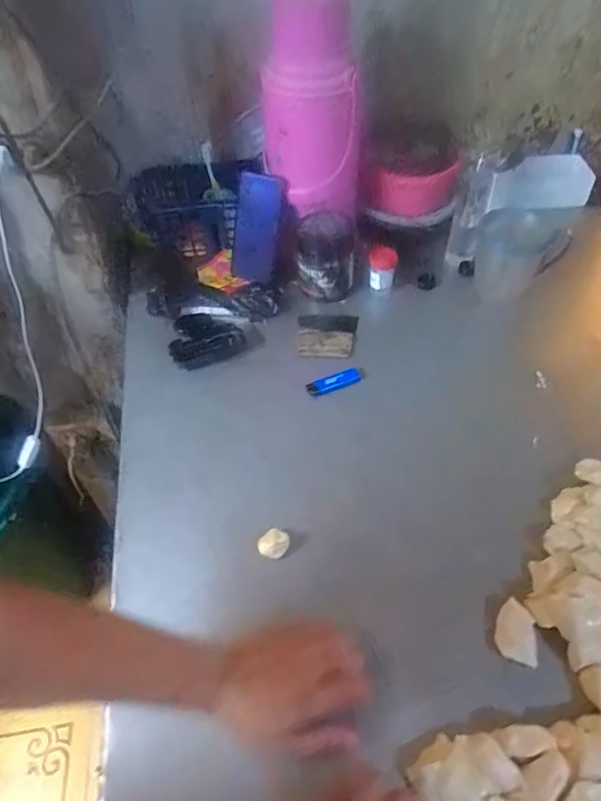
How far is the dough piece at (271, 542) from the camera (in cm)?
58.3
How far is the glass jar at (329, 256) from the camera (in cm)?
82.9
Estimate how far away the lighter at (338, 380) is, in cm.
73.4
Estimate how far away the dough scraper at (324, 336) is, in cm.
79.0
